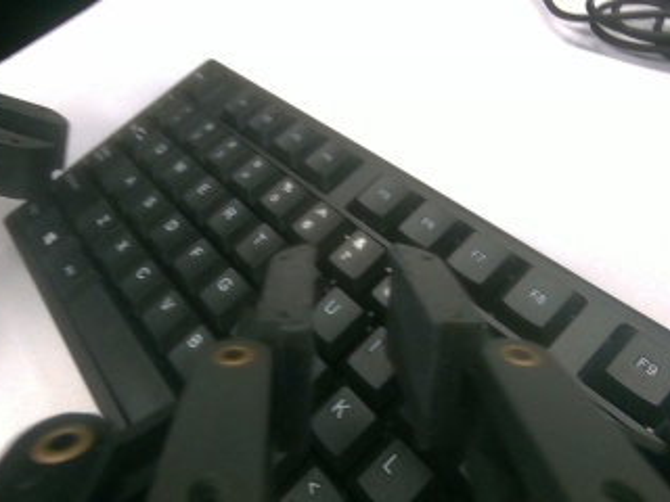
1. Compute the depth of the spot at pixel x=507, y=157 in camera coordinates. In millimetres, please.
181
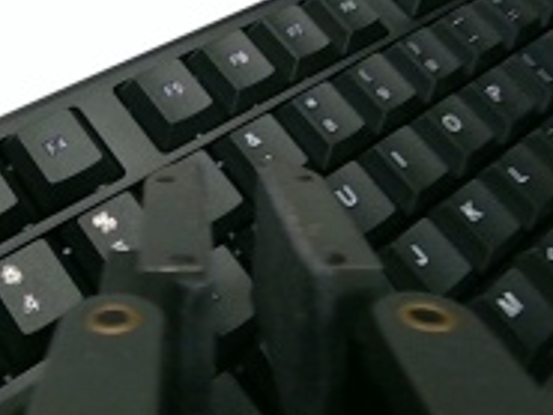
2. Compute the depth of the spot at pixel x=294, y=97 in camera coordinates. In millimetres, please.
152
